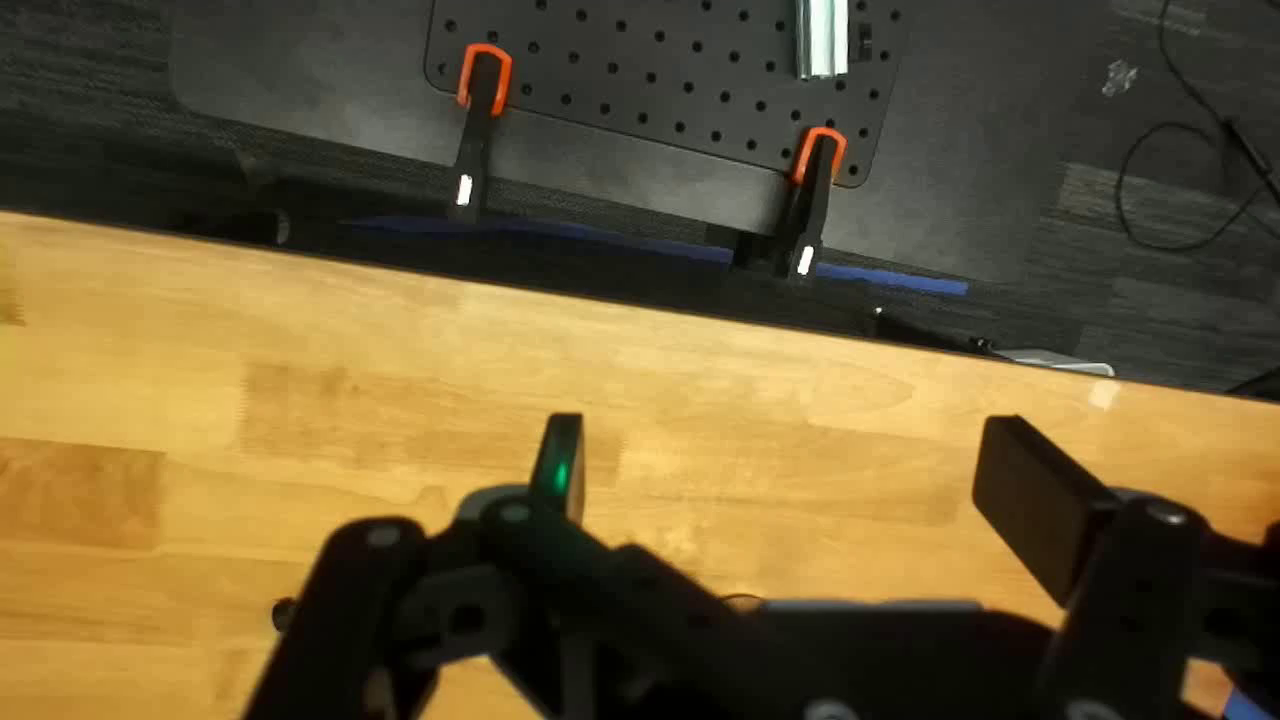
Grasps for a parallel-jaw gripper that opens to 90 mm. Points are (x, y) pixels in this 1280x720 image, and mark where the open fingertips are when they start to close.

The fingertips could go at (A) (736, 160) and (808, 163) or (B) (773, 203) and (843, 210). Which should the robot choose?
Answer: B

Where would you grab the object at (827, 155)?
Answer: [[785, 201], [831, 211]]

